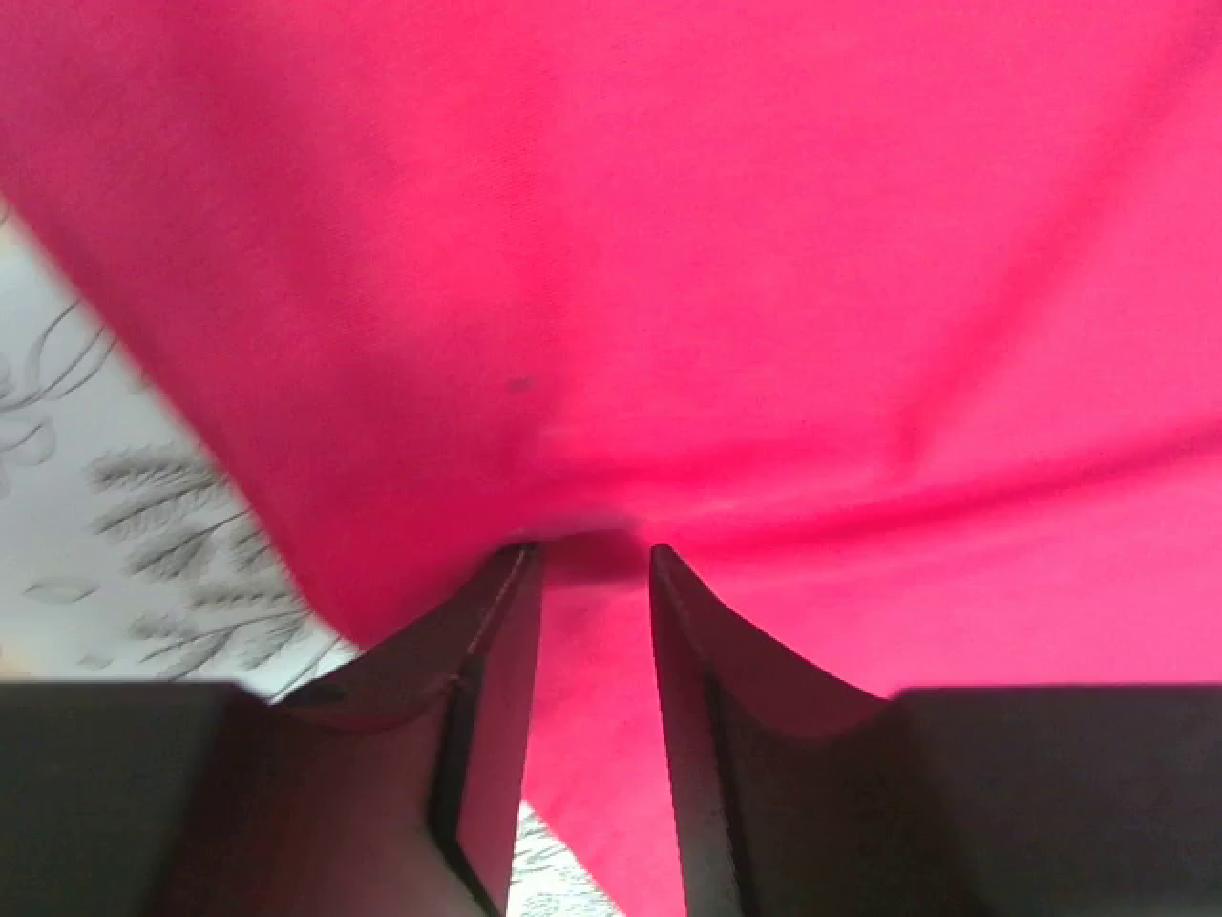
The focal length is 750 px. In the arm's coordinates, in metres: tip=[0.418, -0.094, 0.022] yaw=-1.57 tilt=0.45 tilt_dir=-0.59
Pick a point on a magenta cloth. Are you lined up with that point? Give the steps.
Magenta cloth: pixel (825, 295)
Where the gripper would land: (579, 533)
Error right in the image ≈ 0.049 m
Error up in the image ≈ 0.047 m
Image right, in the arm's axes = (cos(yaw), sin(yaw)) = (cos(-1.57), sin(-1.57)) = (0.001, -1.000)
Image up, in the arm's axes = (-sin(yaw), cos(yaw)) = (1.000, 0.001)
Move = error right * image right + error up * image up = 0.049 * (0.001, -1.000) + 0.047 * (1.000, 0.001) = (0.047, -0.049) m
Target = tip + move = (0.418, -0.094) + (0.047, -0.049) = (0.465, -0.143) m
Length of the move = sqrt(0.047^2 + (-0.049)^2) = 0.068 m
Lined up (within 0.02 m)? 0.068 >= 0.02, so no
